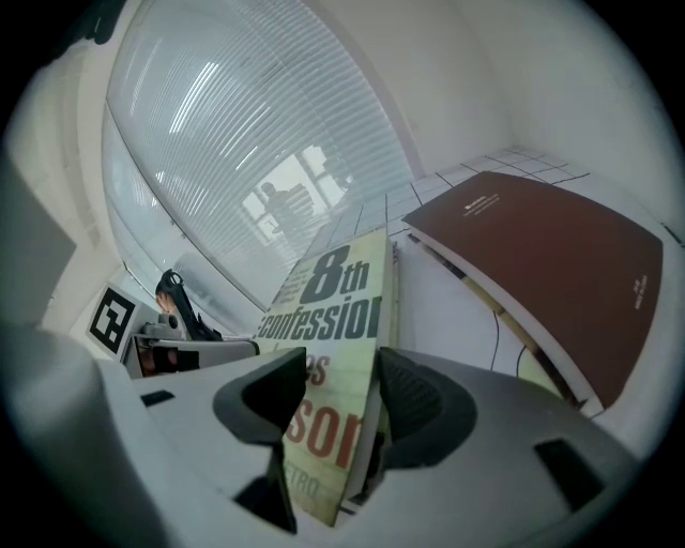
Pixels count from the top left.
[request] Is the spot at pixel (311, 166) nearer than 80 centimeters to the camera or not?
[reply] yes
[request] The spot at pixel (283, 218) from the spot at pixel (444, 150), distance in centimeters?
[reply] ~52.5 centimeters
[request] Work out how far the spot at pixel (444, 150) is from the camera's viewpoint. [centimeters]
[reply] ~28.9 centimeters
[request] How much distance separates the camera from the spot at pixel (283, 218) in centimeters?
[reply] ~54.1 centimeters
